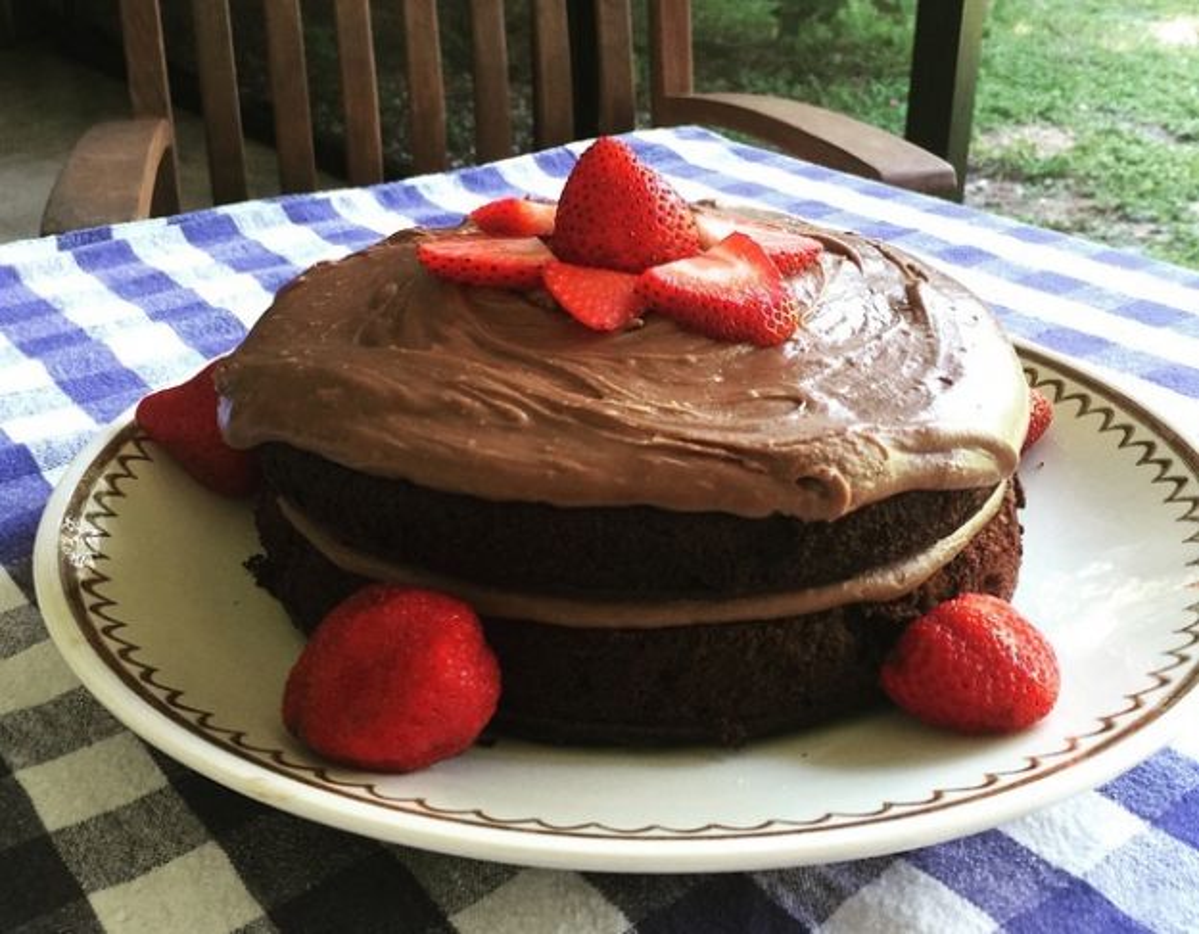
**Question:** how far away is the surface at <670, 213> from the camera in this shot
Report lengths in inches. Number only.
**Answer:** 22.2

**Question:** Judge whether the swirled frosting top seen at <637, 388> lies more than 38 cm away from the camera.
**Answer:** Yes.

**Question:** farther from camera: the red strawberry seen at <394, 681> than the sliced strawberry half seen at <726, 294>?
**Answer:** No.

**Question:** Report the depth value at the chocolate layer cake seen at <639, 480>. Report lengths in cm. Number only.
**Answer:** 48.2

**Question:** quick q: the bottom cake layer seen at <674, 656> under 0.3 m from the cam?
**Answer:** No.

